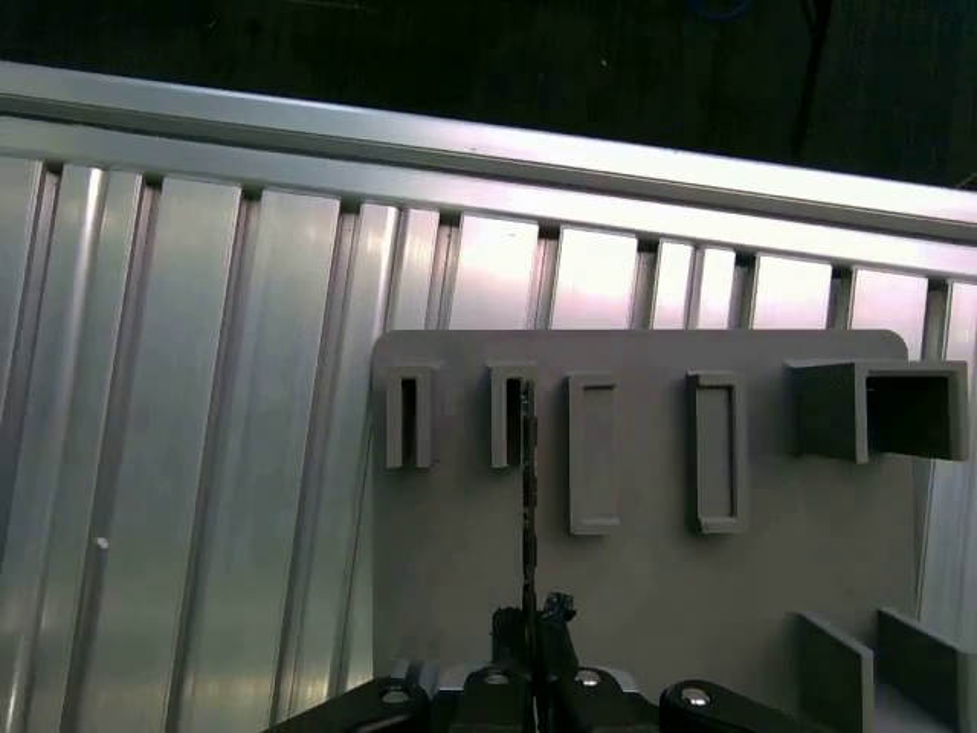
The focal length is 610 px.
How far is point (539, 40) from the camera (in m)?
1.043
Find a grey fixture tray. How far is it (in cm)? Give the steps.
Location: (724, 527)
Edge pixels: (374, 530), (912, 530)
Size in pixels = 912 − 374 = 538 px
True size ≈ 20.6 cm
Distance from the camera = focal length × true size / size in pixels = 610 × 20.6 / 538 = 23.4 cm
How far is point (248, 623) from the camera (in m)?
0.230
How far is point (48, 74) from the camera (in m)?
0.231
